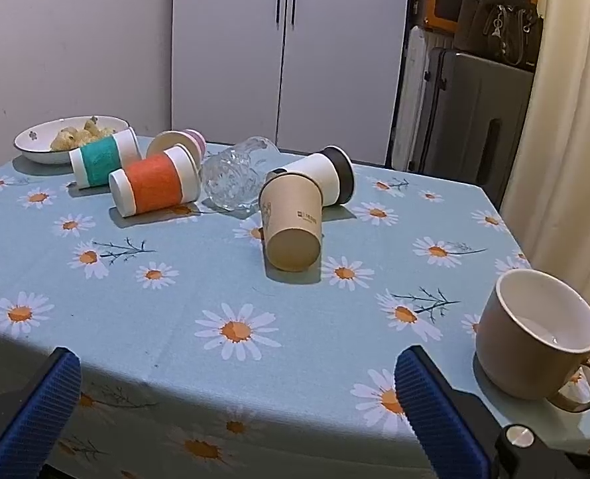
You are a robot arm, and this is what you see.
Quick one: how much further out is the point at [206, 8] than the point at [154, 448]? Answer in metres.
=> 1.250 m.
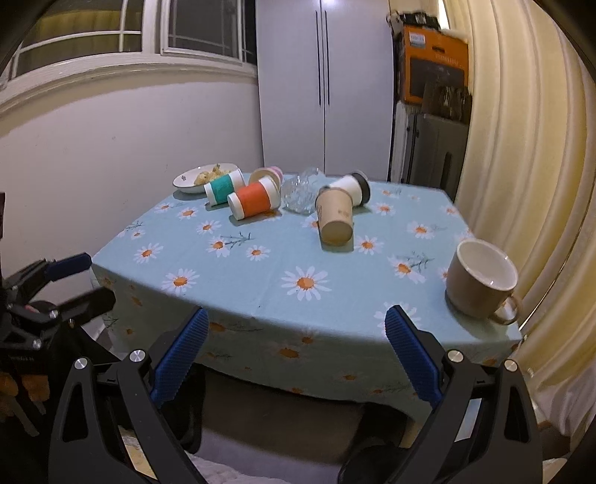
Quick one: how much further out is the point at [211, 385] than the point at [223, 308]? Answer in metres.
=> 0.278 m.
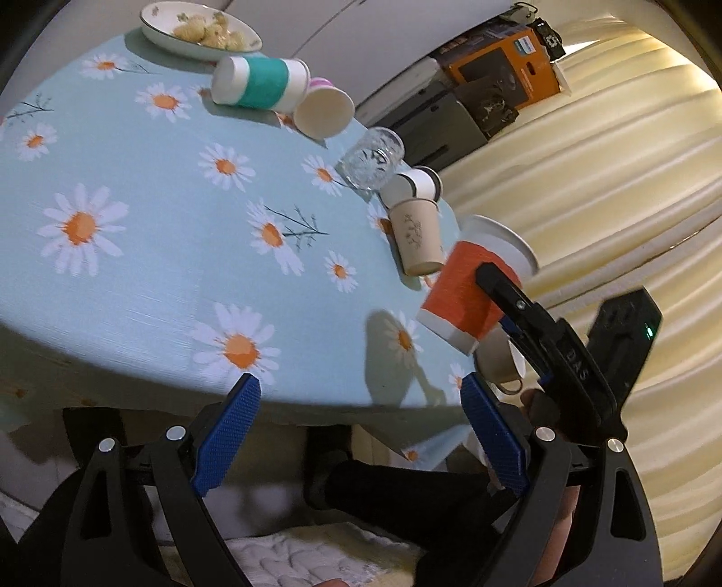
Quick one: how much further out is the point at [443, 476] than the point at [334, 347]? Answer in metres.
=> 0.176 m.
